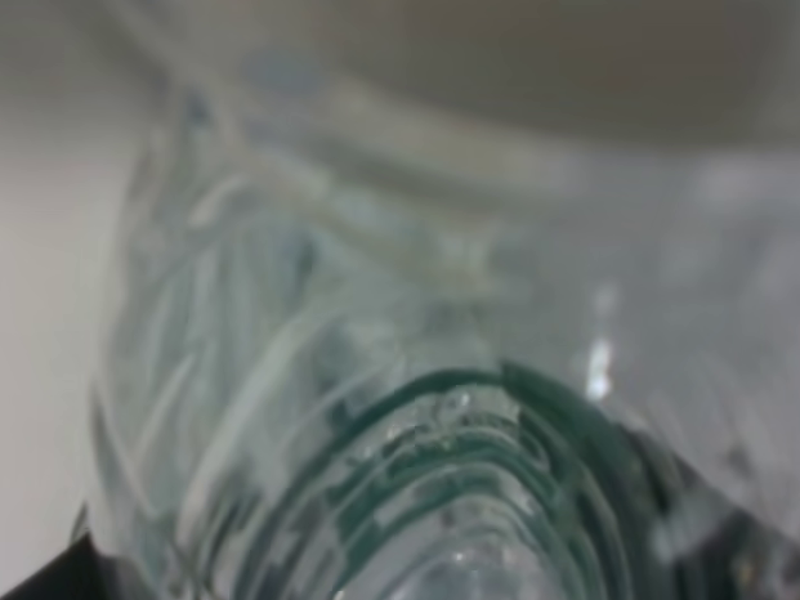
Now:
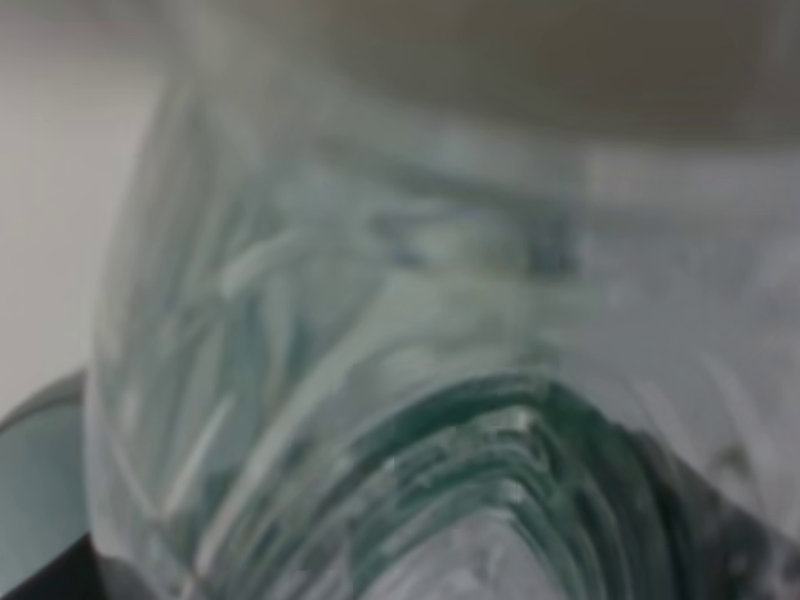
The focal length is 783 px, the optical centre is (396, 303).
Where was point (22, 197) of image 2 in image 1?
[35, 276]
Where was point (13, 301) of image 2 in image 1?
[55, 377]
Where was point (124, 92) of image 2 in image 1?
[103, 154]
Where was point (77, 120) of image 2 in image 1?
[67, 191]
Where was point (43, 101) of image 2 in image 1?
[28, 180]
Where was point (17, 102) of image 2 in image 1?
[4, 187]
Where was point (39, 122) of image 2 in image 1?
[30, 202]
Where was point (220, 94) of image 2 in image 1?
[199, 136]
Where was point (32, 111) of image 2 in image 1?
[21, 192]
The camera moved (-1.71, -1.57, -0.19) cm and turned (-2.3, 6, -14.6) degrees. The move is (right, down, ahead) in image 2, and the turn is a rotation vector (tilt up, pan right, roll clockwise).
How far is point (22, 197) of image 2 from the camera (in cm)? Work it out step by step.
In image 1: (35, 276)
Lens distortion: small
Corrected for the turn = (35, 276) rotated by (2.3, -6, 14.6) degrees = (-47, 136)
Shift in x = -47 - 22 = -69 px
Pixels from centre = -47 - 396 = -443 px
Depth = (focal length · move right - pixels from centre · move ahead) / shift = (783 · (-1.71) - (-443) · (-0.19)) / (-69) = (-1338.93 - 84.17) / (-69) = -1423.1 / (-69) = 20.6 cm
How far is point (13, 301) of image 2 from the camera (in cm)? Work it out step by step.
In image 1: (55, 377)
Lens distortion: small
Corrected for the turn = (55, 377) rotated by (2.3, -6, 14.6) degrees = (-51, 245)
Shift in x = -51 - 13 = -64 px
Pixels from centre = -51 - 396 = -447 px
Depth = (focal length · move right - pixels from centre · move ahead) / shift = (783 · (-1.71) - (-447) · (-0.19)) / (-64) = (-1338.93 - 84.93) / (-64) = -1423.86 / (-64) = 22.2 cm
